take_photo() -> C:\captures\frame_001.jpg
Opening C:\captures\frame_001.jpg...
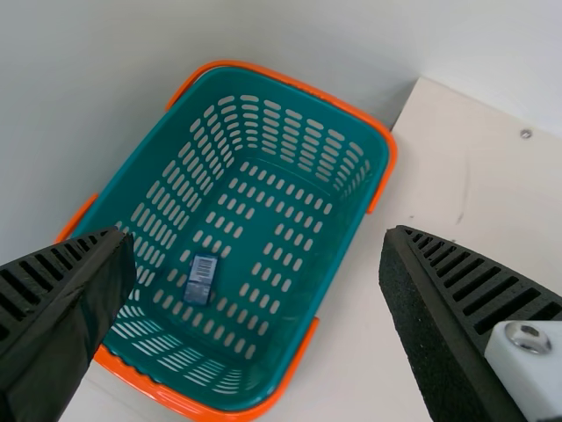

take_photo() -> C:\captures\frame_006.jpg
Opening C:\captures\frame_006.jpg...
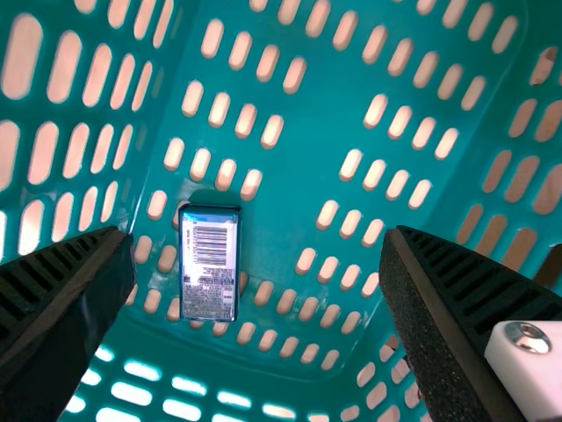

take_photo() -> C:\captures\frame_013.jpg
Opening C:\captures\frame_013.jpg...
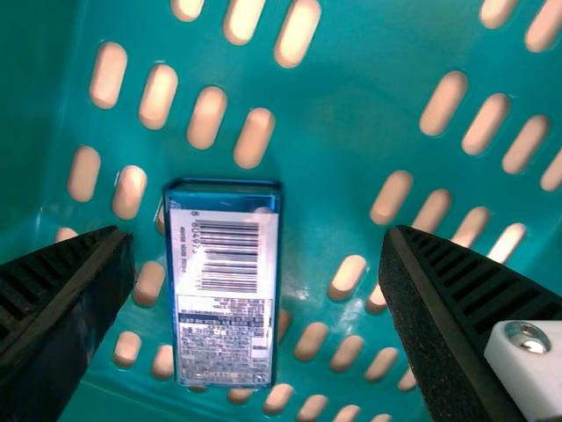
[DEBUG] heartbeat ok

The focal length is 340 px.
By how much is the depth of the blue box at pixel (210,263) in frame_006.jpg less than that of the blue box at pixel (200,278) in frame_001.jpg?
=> 11.5 in
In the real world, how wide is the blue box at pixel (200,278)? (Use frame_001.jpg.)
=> approximately 1.4 in
